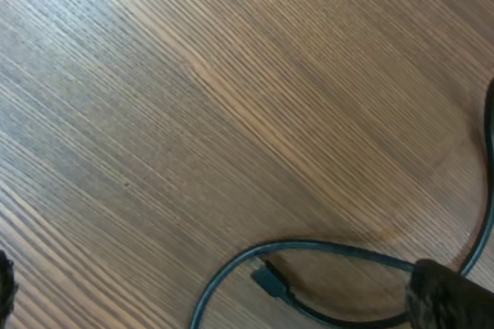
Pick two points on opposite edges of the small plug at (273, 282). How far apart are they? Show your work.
Real size ≈ 2.6 cm
Endpoints: (259, 268), (287, 296)
Size in pixels = √((287 - 259)² + (296 - 268)²) = 40 px
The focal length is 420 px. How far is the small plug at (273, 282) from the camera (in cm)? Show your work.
Distance = focal length · real size / size in pixels = 420 · 2.6 / 40 = 27.3 cm
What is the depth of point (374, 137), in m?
0.260
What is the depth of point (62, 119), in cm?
24.5
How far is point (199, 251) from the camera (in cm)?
25.8
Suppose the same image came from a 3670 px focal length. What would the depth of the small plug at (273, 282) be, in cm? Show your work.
Distance = focal length · real size / size in pixels = 3670 · 2.6 / 40 = 238.6 cm
